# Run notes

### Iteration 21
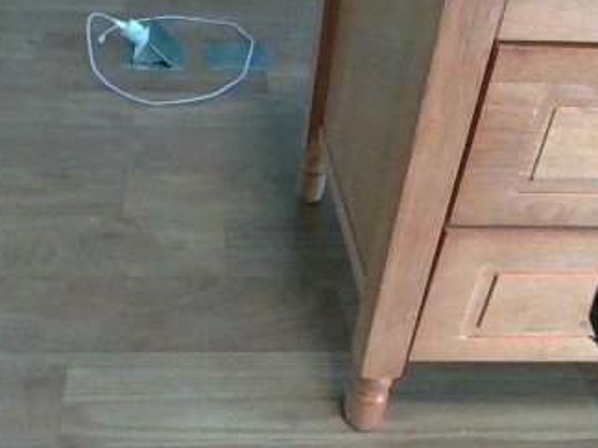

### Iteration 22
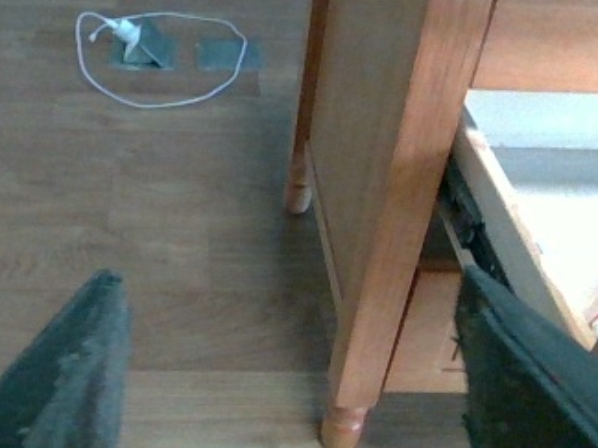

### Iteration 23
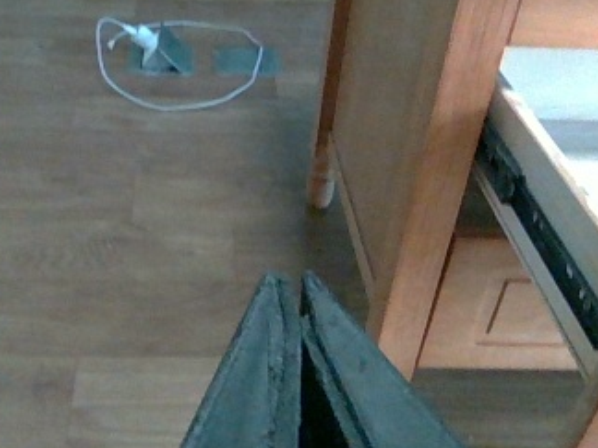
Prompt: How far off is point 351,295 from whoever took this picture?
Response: 89.4 cm

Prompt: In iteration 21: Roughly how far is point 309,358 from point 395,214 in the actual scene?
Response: 29.9 cm

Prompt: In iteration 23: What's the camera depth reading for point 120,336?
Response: 80.5 cm

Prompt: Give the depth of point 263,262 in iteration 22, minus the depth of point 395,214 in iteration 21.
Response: 38.1 cm

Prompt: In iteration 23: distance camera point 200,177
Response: 104.4 cm

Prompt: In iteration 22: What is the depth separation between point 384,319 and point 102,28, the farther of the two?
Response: 76.0 cm

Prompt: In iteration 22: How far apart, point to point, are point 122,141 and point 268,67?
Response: 34.0 cm

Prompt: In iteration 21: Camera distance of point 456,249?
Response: 57.3 cm

